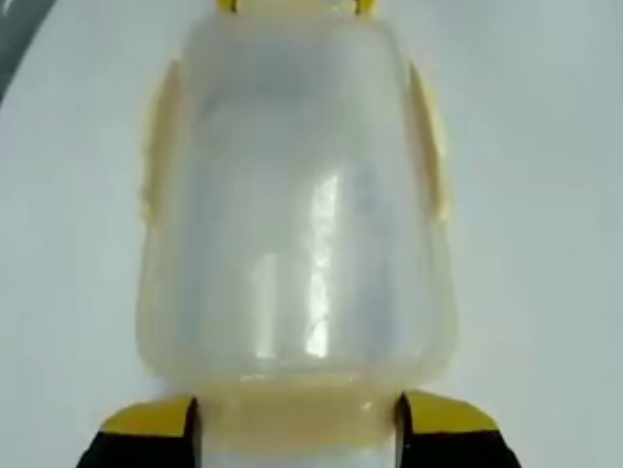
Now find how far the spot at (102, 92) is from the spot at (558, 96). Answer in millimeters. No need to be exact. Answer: It's about 403 millimetres.
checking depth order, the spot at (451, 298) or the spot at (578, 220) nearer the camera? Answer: The spot at (451, 298) is closest.
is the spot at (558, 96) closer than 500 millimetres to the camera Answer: yes
